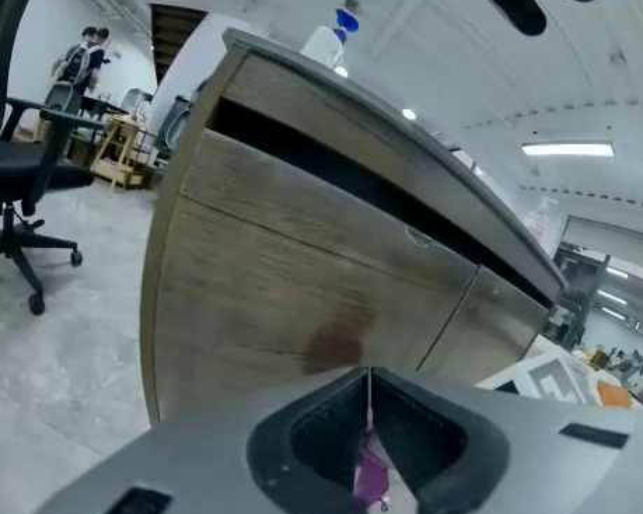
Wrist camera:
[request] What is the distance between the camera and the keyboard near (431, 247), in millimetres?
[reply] No keyboard in this image
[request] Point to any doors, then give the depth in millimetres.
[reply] (301, 286), 219 mm
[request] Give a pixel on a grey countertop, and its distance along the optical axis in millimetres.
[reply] (373, 102), 168 mm
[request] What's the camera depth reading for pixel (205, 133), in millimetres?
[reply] 163 mm
